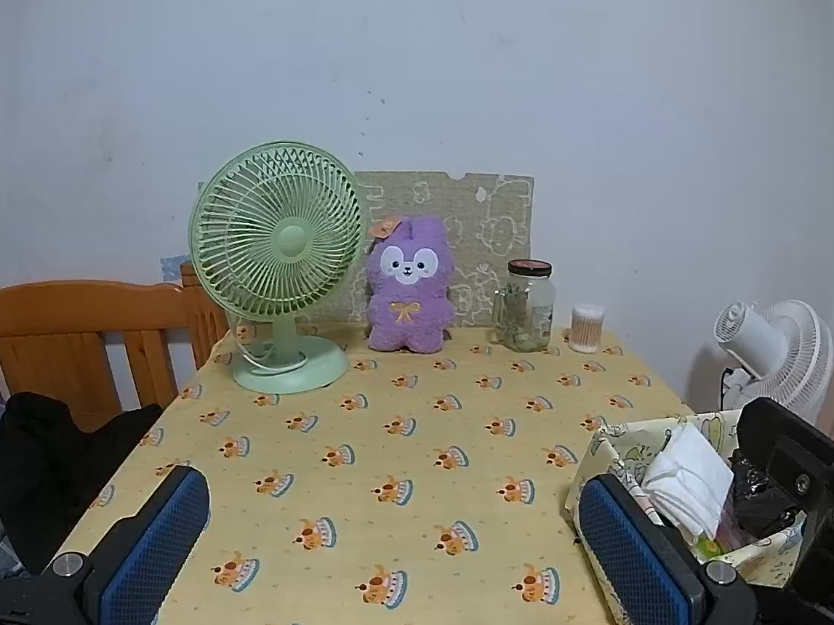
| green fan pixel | (278, 264) |
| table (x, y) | (386, 488) |
